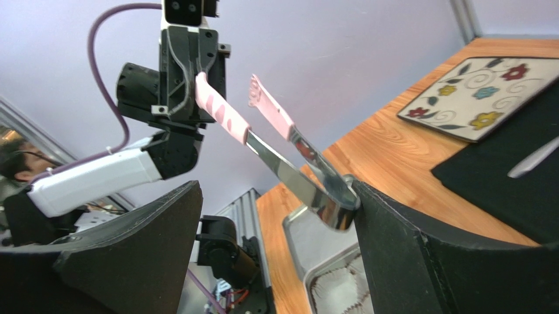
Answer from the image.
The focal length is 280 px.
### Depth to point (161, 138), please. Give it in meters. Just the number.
0.405

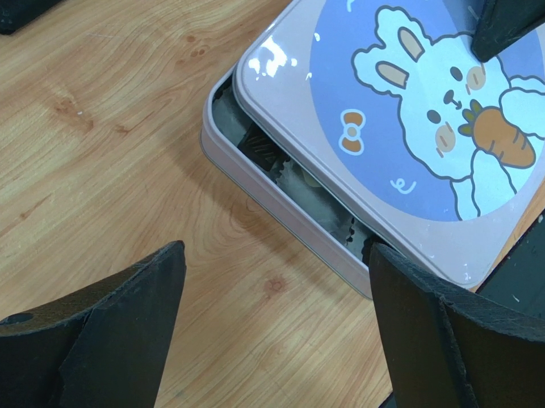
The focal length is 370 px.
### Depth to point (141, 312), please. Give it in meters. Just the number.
0.101

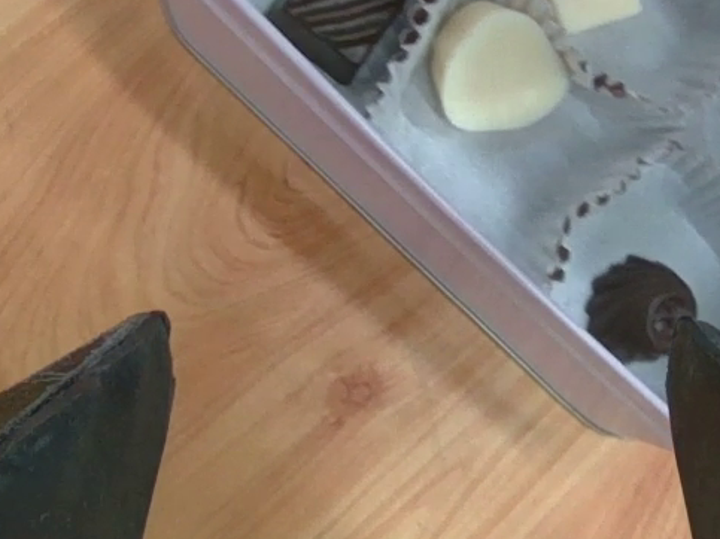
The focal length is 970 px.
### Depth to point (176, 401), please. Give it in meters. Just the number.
0.237

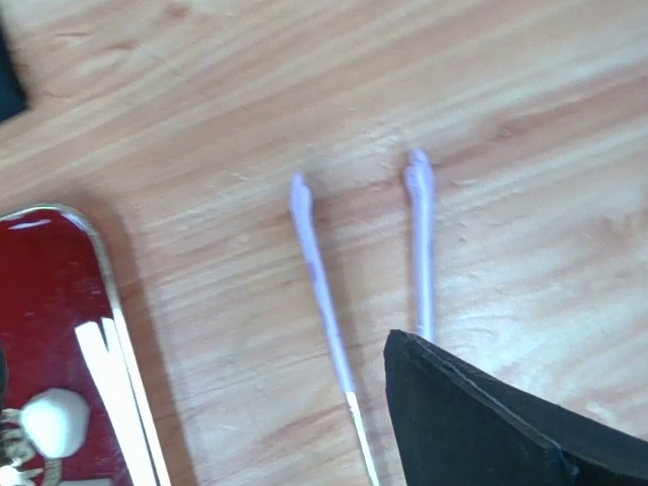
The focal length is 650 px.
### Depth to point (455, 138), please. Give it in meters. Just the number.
0.307

